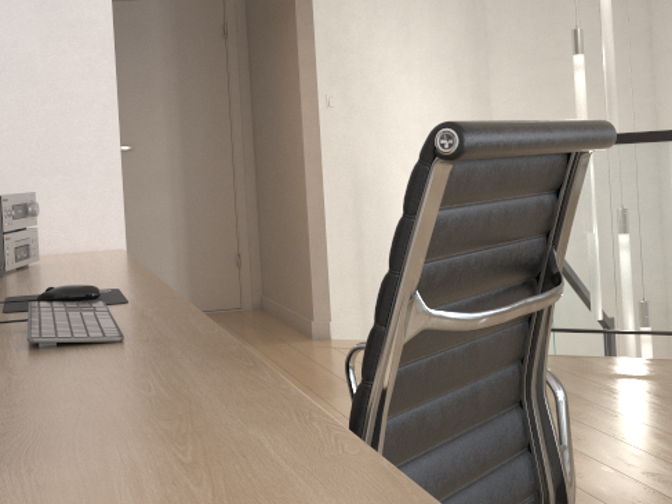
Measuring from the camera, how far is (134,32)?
779cm

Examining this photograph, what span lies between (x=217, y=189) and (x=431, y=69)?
5.24 ft

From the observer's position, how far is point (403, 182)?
7297mm

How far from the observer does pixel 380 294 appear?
1229 millimetres

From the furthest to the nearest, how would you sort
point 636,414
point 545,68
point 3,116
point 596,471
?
point 545,68 → point 636,414 → point 596,471 → point 3,116

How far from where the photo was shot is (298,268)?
6.91 metres

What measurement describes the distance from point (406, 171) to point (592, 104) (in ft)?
6.39

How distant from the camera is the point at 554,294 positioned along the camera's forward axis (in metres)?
1.48

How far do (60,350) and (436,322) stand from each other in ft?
1.63

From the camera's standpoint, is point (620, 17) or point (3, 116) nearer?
point (3, 116)

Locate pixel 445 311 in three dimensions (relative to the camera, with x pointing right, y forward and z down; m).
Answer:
(0.11, 1.27, 0.06)

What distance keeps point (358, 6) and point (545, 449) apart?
5.46 metres

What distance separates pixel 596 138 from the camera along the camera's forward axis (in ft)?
4.90

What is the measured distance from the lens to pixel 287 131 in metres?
6.93

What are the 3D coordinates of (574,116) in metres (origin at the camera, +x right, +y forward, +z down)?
(1.66, 8.56, -0.95)

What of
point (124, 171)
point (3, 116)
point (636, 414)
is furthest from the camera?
point (124, 171)

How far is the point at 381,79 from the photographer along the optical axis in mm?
7080

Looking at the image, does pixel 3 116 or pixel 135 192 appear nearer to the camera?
pixel 3 116

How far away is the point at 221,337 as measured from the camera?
1527mm

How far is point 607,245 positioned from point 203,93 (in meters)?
3.30

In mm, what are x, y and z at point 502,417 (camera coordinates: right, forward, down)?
(213, 1593, 210)

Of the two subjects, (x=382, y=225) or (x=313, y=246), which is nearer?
(x=313, y=246)

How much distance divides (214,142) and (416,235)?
22.4 ft
